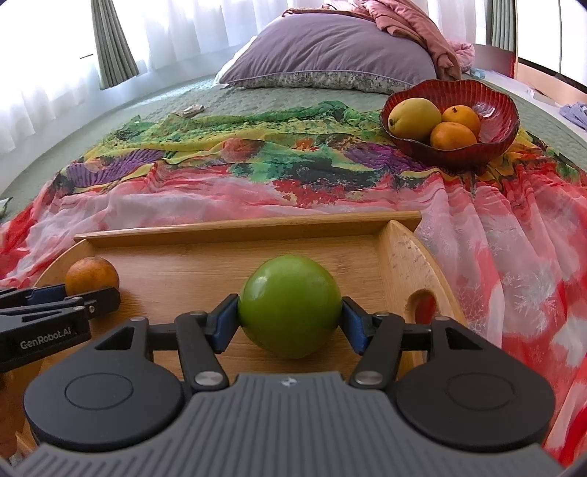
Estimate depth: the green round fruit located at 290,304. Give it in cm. 11.1 cm
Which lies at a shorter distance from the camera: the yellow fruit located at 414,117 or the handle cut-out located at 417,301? The handle cut-out
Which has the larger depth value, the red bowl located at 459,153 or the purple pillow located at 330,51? The purple pillow
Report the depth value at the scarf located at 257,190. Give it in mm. 306 mm
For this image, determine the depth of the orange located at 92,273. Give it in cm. 16.9 cm
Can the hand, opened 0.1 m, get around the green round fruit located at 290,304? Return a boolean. True
